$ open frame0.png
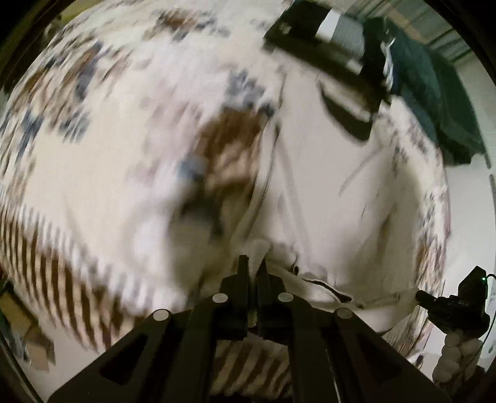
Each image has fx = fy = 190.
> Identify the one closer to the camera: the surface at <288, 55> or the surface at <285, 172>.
surface at <285, 172>
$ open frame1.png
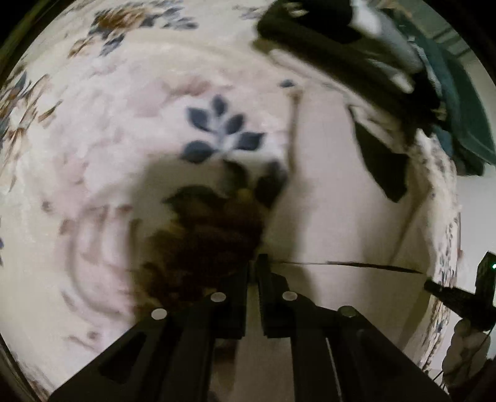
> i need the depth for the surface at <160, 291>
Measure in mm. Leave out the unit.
108
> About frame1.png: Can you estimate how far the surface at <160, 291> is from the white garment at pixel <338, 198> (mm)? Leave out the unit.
171
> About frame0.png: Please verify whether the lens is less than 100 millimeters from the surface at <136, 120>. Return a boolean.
False
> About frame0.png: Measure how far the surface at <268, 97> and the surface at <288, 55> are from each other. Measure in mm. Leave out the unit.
147
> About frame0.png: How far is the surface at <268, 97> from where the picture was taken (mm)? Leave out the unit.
263
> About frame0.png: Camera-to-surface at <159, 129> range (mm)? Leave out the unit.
199
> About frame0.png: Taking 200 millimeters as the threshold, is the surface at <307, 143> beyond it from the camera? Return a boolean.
True
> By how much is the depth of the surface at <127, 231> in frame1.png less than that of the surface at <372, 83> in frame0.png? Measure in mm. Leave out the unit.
151
